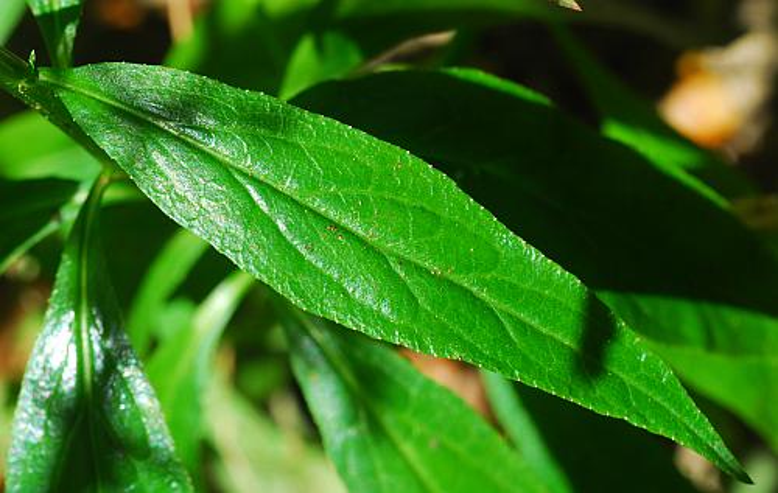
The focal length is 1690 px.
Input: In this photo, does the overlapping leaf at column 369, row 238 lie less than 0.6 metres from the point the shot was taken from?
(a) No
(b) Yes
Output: b
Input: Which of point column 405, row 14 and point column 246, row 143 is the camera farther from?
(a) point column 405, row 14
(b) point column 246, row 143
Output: a
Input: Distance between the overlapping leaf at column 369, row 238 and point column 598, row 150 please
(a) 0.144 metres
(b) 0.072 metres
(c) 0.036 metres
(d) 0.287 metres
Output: b
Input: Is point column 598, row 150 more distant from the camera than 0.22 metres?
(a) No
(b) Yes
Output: b
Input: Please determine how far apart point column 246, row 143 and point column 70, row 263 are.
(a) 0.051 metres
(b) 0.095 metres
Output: a
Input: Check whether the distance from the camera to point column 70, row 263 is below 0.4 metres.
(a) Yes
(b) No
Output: a
